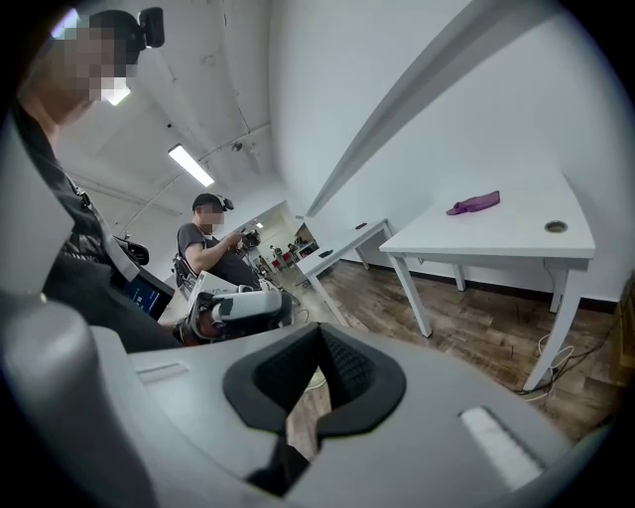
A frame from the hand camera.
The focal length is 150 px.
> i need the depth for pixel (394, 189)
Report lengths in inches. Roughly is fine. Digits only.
44
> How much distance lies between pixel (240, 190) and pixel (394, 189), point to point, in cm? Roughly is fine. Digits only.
355
